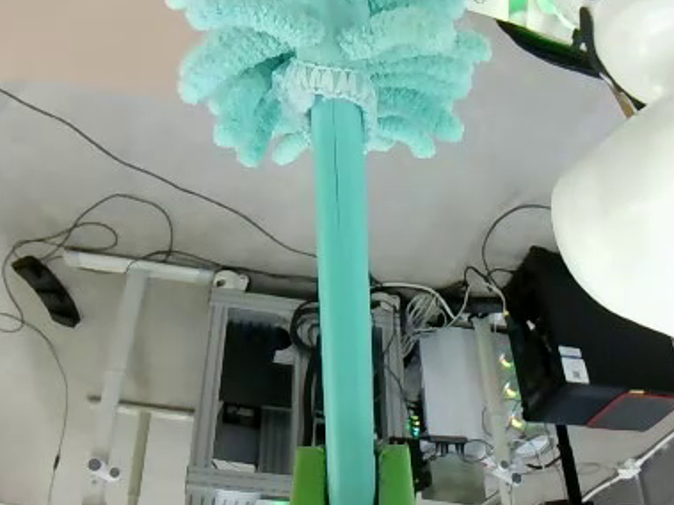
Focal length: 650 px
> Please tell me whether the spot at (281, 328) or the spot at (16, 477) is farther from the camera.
The spot at (16, 477)
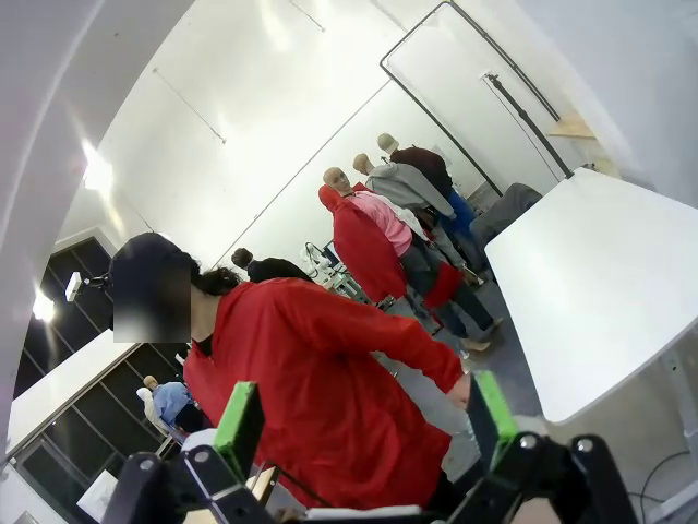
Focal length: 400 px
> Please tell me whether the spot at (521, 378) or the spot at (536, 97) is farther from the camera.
The spot at (536, 97)
